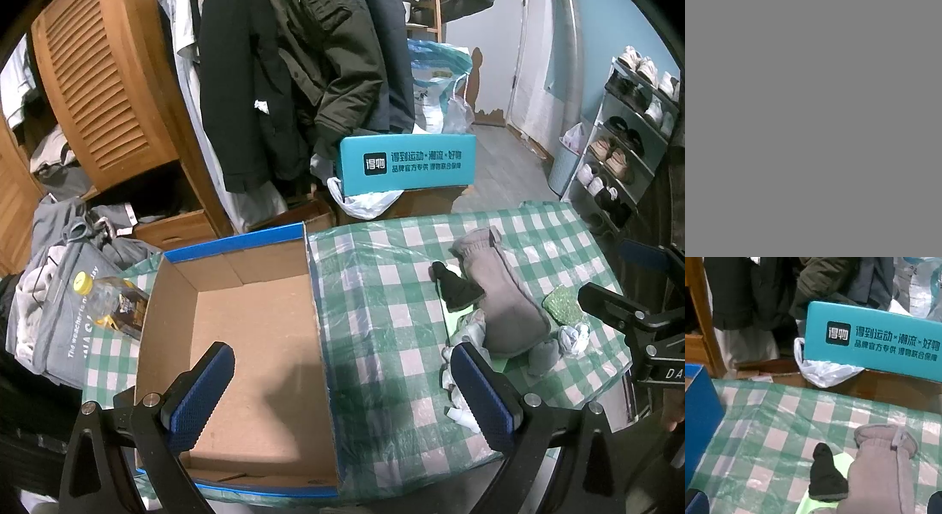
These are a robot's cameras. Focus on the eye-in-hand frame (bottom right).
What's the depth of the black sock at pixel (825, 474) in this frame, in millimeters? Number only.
331

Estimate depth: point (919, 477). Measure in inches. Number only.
14.0

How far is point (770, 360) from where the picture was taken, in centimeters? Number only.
92.3

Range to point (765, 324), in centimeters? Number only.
68.4

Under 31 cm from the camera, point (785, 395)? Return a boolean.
false

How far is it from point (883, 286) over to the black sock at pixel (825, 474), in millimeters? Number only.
412

